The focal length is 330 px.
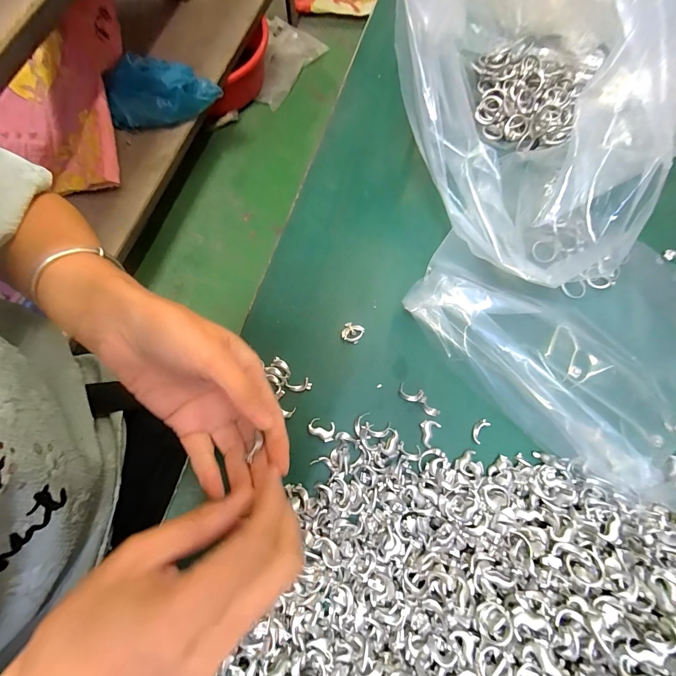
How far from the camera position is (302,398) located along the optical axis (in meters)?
0.257

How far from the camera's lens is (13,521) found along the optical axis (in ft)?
0.641

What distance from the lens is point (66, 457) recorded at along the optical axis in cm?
23.4

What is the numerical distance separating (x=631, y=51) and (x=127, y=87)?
3.618 feet

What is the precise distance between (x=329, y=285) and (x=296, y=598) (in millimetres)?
227

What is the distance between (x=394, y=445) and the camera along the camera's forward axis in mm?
246

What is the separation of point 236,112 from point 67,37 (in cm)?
46.0

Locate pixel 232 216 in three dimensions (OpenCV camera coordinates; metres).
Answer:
(-0.343, -0.397, 1.083)

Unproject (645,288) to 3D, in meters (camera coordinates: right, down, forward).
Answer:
(0.272, -0.043, 0.294)

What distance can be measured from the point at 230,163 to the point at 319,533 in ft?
4.231

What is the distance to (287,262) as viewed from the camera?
0.937 ft

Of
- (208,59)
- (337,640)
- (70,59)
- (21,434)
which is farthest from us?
(208,59)

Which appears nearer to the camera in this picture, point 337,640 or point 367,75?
point 337,640

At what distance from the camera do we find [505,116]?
1.038 ft

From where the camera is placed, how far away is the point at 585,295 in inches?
11.20

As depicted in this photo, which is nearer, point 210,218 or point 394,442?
point 394,442

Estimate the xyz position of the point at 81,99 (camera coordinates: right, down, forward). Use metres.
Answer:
(-0.679, -0.631, 0.878)

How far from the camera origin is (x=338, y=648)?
212 mm

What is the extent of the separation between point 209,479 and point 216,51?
1.405 meters

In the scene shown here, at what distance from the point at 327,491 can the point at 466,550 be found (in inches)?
3.94

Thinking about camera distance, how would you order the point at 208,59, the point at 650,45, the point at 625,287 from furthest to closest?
the point at 208,59, the point at 625,287, the point at 650,45

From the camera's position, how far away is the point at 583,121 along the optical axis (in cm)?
18.9

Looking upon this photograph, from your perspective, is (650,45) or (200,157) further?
(200,157)
